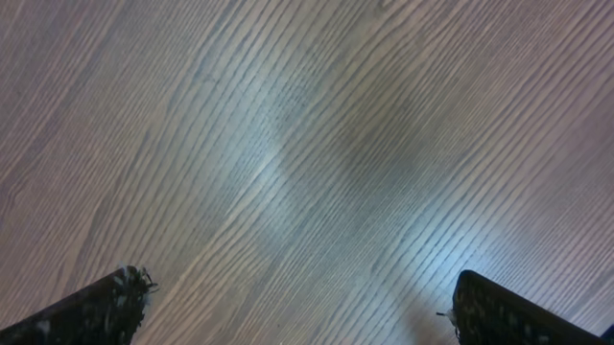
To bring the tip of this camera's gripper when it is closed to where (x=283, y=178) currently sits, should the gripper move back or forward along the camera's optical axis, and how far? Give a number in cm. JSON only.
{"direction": "forward", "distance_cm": 24.1}

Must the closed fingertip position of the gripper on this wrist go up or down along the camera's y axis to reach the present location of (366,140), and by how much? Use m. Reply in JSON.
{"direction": "up", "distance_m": 0.067}

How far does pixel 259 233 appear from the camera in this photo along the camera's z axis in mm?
347

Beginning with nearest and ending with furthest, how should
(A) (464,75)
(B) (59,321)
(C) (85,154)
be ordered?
(B) (59,321) → (A) (464,75) → (C) (85,154)

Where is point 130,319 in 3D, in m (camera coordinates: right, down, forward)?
(-0.046, 0.040, 0.082)

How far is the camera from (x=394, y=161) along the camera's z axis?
13.00 inches

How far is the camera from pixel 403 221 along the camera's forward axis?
0.341 m

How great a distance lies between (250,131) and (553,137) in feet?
1.037

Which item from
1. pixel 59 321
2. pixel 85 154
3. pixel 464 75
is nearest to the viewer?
pixel 59 321

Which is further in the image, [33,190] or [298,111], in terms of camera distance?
[33,190]

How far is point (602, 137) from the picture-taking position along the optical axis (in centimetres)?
32.0

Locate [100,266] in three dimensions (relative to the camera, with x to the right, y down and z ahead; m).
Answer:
(-0.237, 0.111, 0.359)

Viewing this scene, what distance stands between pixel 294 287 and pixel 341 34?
28.0 cm

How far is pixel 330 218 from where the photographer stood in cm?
34.2

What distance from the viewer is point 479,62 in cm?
31.1

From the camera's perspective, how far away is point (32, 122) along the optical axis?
0.332 meters

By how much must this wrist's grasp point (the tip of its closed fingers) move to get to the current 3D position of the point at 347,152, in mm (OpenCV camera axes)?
(46, -54, 235)

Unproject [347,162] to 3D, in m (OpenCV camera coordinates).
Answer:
(0.046, -0.009, 0.332)

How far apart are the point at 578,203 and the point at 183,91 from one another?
438mm

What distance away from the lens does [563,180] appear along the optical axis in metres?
0.329

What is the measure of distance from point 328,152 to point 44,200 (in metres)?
0.323

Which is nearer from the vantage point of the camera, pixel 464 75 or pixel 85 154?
pixel 464 75

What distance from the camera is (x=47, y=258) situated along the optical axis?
0.358 meters

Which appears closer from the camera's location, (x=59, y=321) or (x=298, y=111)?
(x=59, y=321)

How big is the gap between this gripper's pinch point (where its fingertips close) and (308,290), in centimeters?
28.2

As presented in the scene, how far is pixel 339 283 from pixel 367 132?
173mm
